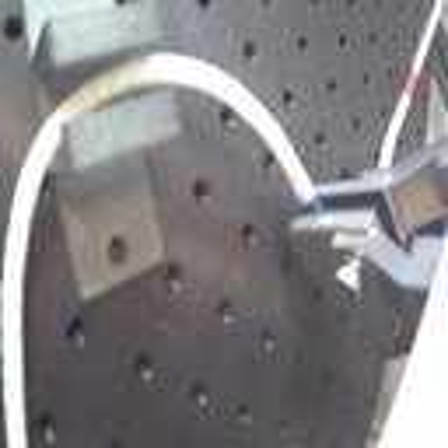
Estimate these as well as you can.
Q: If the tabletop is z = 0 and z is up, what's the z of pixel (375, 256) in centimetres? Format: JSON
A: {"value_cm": 5.5}
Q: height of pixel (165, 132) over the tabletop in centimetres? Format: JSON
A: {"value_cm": 2.7}
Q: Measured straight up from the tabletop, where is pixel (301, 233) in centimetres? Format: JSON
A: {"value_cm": 2.0}
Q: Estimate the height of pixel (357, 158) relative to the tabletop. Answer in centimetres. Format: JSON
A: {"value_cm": 0.0}
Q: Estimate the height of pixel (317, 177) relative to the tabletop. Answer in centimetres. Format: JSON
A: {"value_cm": 0.0}
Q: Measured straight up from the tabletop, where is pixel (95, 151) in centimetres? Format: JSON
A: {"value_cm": 2.7}
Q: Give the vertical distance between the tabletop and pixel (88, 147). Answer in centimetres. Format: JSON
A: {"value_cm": 2.7}
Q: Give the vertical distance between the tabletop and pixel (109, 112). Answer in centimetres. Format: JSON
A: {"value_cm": 2.6}
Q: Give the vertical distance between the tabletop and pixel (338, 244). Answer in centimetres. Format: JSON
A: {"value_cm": 3.9}
